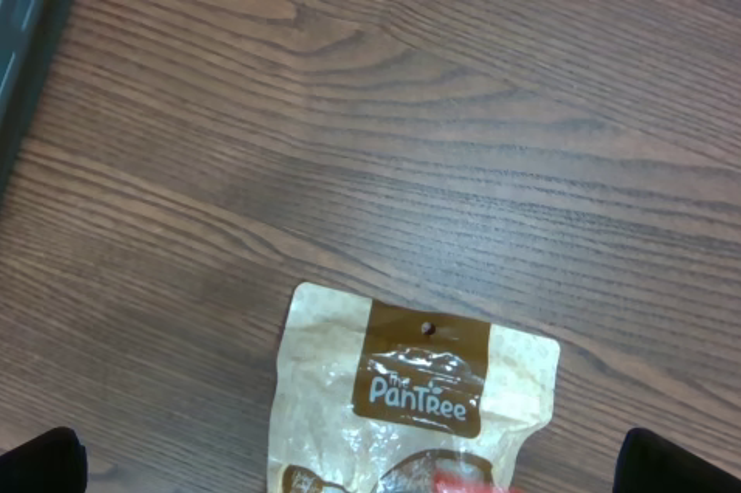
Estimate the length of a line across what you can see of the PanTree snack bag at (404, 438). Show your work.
Physical size ≈ 13.9 cm
Edge pixels: (271, 419), (515, 455)
Size in pixels = sqrt((515 - 271)^2 + (455 - 419)^2) = 247 px
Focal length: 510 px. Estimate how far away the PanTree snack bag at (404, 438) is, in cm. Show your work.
Depth = focal length * physical size / size in pixels = 510 * 13.9 / 247 = 28.7 cm
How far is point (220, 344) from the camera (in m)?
0.289
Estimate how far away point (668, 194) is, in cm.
28.8
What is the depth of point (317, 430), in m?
0.271
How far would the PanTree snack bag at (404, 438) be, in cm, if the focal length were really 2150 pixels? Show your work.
Depth = focal length * physical size / size in pixels = 2150 * 13.9 / 247 = 121.0 cm
